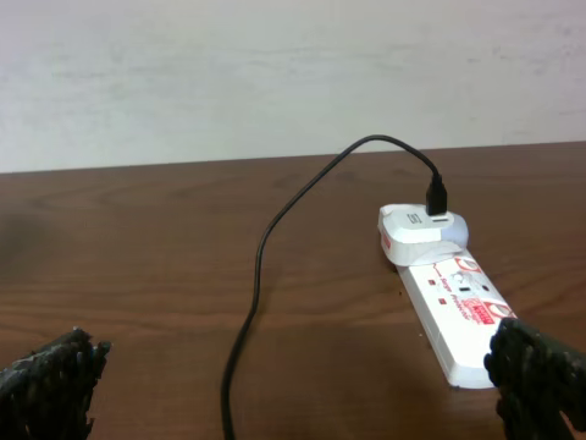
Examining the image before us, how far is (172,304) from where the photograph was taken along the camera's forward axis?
0.345 m

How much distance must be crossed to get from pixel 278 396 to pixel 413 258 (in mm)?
156

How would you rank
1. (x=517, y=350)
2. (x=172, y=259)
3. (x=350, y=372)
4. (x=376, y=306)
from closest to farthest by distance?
(x=517, y=350)
(x=350, y=372)
(x=376, y=306)
(x=172, y=259)

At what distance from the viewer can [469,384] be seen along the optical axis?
262 millimetres

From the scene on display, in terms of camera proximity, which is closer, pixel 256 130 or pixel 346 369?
pixel 346 369

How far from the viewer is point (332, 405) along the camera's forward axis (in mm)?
259

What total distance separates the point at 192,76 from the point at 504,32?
431 mm

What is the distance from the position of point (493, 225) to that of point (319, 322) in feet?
0.788

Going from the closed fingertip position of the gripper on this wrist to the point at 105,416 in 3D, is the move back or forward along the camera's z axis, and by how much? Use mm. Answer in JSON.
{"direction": "forward", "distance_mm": 163}

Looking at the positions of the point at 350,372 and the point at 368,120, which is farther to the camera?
the point at 368,120

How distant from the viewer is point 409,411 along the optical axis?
0.254m

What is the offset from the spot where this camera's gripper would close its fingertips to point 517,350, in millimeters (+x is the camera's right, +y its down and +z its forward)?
(50, -7, -10)

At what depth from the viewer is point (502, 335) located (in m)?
0.091

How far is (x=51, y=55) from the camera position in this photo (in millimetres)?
520

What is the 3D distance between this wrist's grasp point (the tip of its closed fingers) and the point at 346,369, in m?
0.204

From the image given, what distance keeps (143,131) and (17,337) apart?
0.349 meters

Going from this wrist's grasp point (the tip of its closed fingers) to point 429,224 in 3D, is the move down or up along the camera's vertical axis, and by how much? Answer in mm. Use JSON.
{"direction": "up", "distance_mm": 31}

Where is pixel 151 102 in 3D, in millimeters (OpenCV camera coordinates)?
(-202, -169, 560)

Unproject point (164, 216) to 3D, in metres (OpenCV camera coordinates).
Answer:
(-0.155, -0.004, 0.474)

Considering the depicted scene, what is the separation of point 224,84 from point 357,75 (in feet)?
0.616

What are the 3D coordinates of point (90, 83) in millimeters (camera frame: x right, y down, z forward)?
(-282, -190, 542)

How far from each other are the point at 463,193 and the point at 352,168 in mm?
153

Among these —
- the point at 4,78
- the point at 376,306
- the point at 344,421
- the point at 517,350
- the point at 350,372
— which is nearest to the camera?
the point at 517,350

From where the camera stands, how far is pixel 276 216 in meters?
0.431

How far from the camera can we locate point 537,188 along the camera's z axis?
50.3 cm

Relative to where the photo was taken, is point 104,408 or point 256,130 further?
point 256,130

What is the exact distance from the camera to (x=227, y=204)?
495 millimetres
